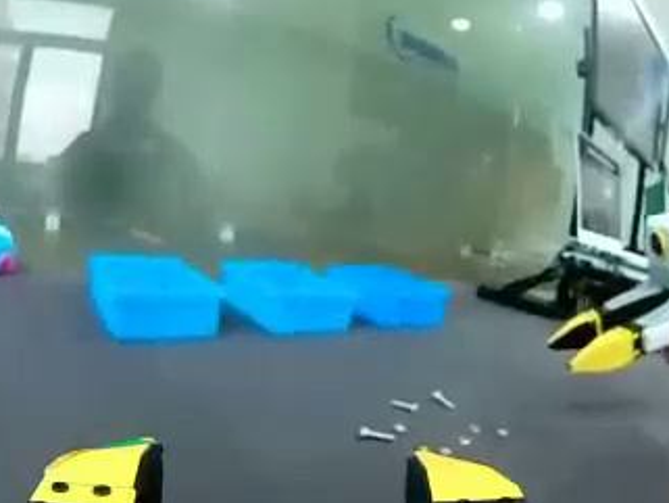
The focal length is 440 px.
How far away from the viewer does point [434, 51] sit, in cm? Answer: 94.5 centimeters
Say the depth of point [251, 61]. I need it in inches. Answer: 28.0 inches
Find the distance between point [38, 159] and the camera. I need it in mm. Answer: 538 millimeters
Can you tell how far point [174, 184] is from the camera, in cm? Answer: 66.1 centimeters
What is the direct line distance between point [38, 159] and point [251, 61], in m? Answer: 0.391 meters
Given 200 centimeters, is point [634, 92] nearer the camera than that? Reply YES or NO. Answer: YES
